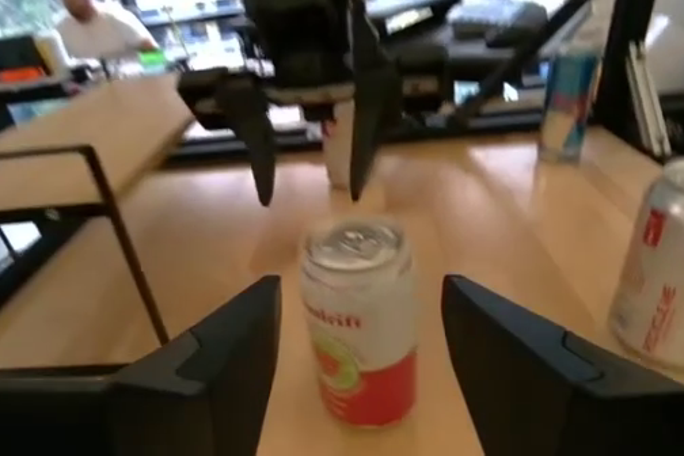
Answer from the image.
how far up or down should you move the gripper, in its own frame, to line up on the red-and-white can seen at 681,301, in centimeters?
Move the gripper 7.8 cm down.

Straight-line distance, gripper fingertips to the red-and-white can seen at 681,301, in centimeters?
The red-and-white can seen at 681,301 is 25.0 cm away.

